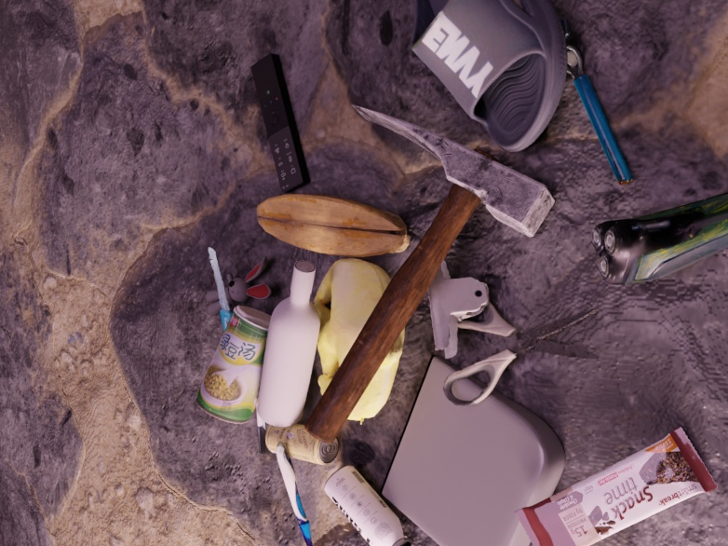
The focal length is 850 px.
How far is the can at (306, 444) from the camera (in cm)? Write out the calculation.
Opposite edges: (265, 433), (339, 451)
Physical size ≈ 8.4 cm
Apparent size = √((339 − 265)² + (451 − 433)²) = 76 px
Distance = focal length × physical size ÷ apparent size = 850 × 8.4 ÷ 76 = 93.9 cm
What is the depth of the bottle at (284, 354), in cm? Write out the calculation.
Opposite edges: (305, 260), (277, 426)
Physical size ≈ 17.6 cm
Apparent size = √((305 − 277)² + (426 − 260)²) = 168 px
Distance = focal length × physical size ÷ apparent size = 850 × 17.6 ÷ 168 = 89.0 cm
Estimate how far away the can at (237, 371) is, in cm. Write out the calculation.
Opposite edges: (257, 309), (220, 419)
Physical size ≈ 13.0 cm
Apparent size = √((257 − 220)² + (419 − 309)²) = 116 px
Distance = focal length × physical size ÷ apparent size = 850 × 13.0 ÷ 116 = 95.3 cm
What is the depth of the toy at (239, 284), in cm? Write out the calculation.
Opposite edges: (206, 301), (269, 263)
Physical size ≈ 8.6 cm
Apparent size = √((269 − 206)² + (301 − 263)²) = 74 px
Distance = focal length × physical size ÷ apparent size = 850 × 8.6 ÷ 74 = 98.8 cm
